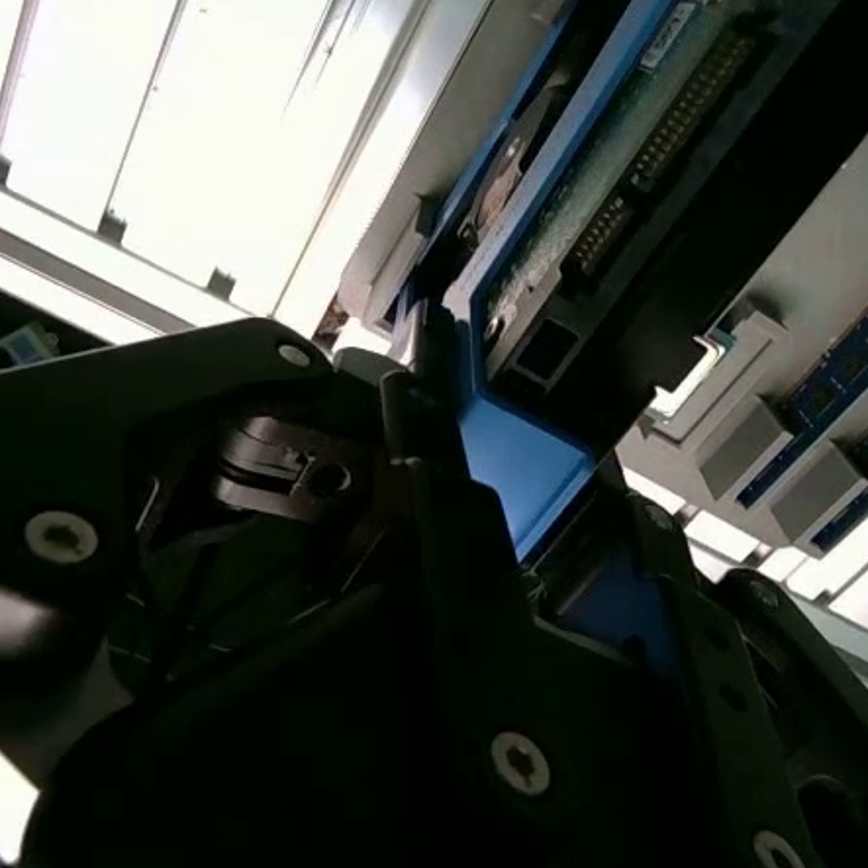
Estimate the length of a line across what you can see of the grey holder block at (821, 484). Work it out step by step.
Actual span ≈ 3.4 cm
Edge pixels: (778, 524), (848, 461)
Span in the image = √((848 − 778)² + (524 − 461)²) = 94 px
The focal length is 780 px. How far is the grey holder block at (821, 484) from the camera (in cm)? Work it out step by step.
Distance from the camera = focal length × actual span / span in the image = 780 × 3.4 / 94 = 28.2 cm
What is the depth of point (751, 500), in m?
0.266
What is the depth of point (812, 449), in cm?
28.4
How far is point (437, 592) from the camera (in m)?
0.078
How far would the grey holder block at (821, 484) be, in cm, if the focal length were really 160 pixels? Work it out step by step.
Distance from the camera = focal length × actual span / span in the image = 160 × 3.4 / 94 = 5.8 cm
